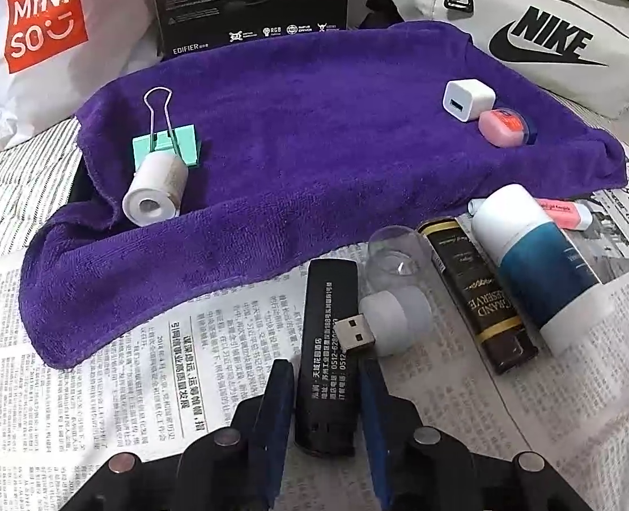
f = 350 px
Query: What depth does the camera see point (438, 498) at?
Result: 5.4 cm.
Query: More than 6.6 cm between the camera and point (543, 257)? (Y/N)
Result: Y.
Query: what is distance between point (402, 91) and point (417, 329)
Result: 21.3 cm.
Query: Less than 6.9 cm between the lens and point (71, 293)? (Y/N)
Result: N.
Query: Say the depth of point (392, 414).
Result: 8.5 cm.
